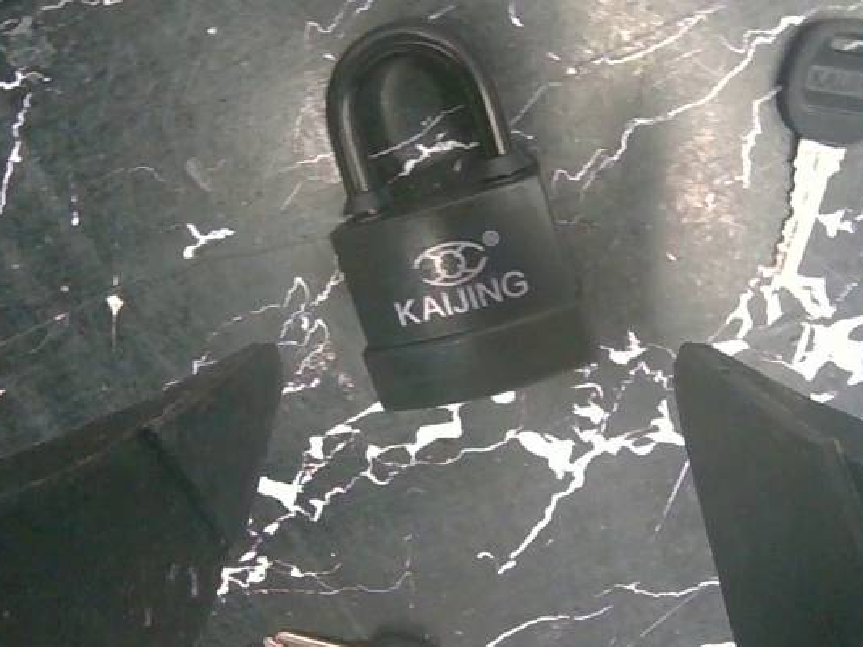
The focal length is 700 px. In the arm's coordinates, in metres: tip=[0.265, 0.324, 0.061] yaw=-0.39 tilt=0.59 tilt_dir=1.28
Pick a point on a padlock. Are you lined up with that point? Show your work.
Padlock: pixel (463, 290)
Going straight down, the gripper lands at: (480, 329)
Offset right in the image ≈ -0.004 m
Offset up in the image ≈ 0.009 m
Image right, in the arm's axes = (cos(yaw), sin(yaw)) = (cos(-0.39), sin(-0.39)) = (0.925, -0.380)
Image up, in the arm's axes = (-sin(yaw), cos(yaw)) = (0.380, 0.925)
Move = offset right × image right + offset up × image up = -0.004 × (0.925, -0.380) + 0.009 × (0.380, 0.925) = (0.000, 0.010) m
New position = tip + move = (0.265, 0.324) + (0.000, 0.010) = (0.265, 0.334) m
Length of the move = √(0.000² + 0.010²) = 0.010 m
Lined up (within 0.02 m)? 0.010 < 0.02, so yes
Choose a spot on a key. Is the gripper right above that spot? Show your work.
Key: pixel (844, 68)
Going straight down, the gripper lands at: (480, 329)
Offset right in the image ≈ 0.085 m
Offset up in the image ≈ 0.059 m
Image right, in the arm's axes = (cos(yaw), sin(yaw)) = (cos(-0.39), sin(-0.39)) = (0.925, -0.380)
Image up, in the arm's axes = (-sin(yaw), cos(yaw)) = (0.380, 0.925)
Move = offset right × image right + offset up × image up = 0.085 × (0.925, -0.380) + 0.059 × (0.380, 0.925) = (0.101, 0.022) m
New position = tip + move = (0.265, 0.324) + (0.101, 0.022) = (0.366, 0.346) m
Length of the move = √(0.101² + 0.022²) = 0.103 m
Lined up (within 0.02 m)? 0.103 ≥ 0.02, so no
